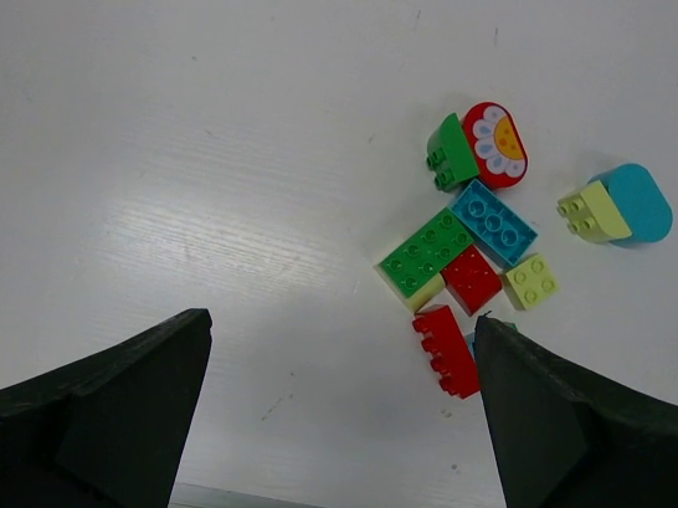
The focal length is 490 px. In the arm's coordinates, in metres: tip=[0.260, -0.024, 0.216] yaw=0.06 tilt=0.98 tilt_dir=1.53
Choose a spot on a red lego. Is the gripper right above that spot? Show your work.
Red lego: pixel (453, 364)
Where the gripper would land: (308, 318)
Gap right in the image ≈ 0.099 m
Gap up in the image ≈ -0.030 m
Image right, in the arm's axes = (cos(yaw), sin(yaw)) = (cos(0.06), sin(0.06)) = (0.998, 0.060)
Image up, in the arm's axes = (-sin(yaw), cos(yaw)) = (-0.060, 0.998)
Move = gap right × image right + gap up × image up = 0.099 × (0.998, 0.060) + (-0.030) × (-0.060, 0.998) = (0.101, -0.024) m
New position = tip + move = (0.260, -0.024) + (0.101, -0.024) = (0.361, -0.048) m
Distance to move = √(0.101² + (-0.024)²) = 0.104 m
Lined up (within 0.02 m)? 0.104 ≥ 0.02, so no
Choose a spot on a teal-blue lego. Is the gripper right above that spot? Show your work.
Teal-blue lego: pixel (636, 194)
Where the gripper would land: (308, 318)
Gap right in the image ≈ 0.238 m
Gap up in the image ≈ 0.094 m
Image right, in the arm's axes = (cos(yaw), sin(yaw)) = (cos(0.06), sin(0.06)) = (0.998, 0.060)
Image up, in the arm's axes = (-sin(yaw), cos(yaw)) = (-0.060, 0.998)
Move = gap right × image right + gap up × image up = 0.238 × (0.998, 0.060) + 0.094 × (-0.060, 0.998) = (0.232, 0.108) m
New position = tip + move = (0.260, -0.024) + (0.232, 0.108) = (0.492, 0.084) m
Distance to move = √(0.232² + 0.108²) = 0.256 m
Lined up (within 0.02 m)? 0.256 ≥ 0.02, so no
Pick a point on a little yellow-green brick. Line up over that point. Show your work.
Little yellow-green brick: pixel (595, 219)
Where the gripper would land: (308, 318)
Gap right in the image ≈ 0.205 m
Gap up in the image ≈ 0.074 m
Image right, in the arm's axes = (cos(yaw), sin(yaw)) = (cos(0.06), sin(0.06)) = (0.998, 0.060)
Image up, in the arm's axes = (-sin(yaw), cos(yaw)) = (-0.060, 0.998)
Move = gap right × image right + gap up × image up = 0.205 × (0.998, 0.060) + 0.074 × (-0.060, 0.998) = (0.200, 0.086) m
New position = tip + move = (0.260, -0.024) + (0.200, 0.086) = (0.460, 0.062) m
Distance to move = √(0.200² + 0.086²) = 0.218 m
Already lined up (within 0.02 m)? 0.218 ≥ 0.02, so no
